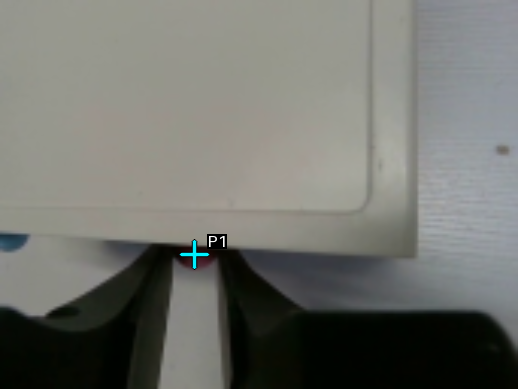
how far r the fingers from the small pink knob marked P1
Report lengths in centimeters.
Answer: 0.7
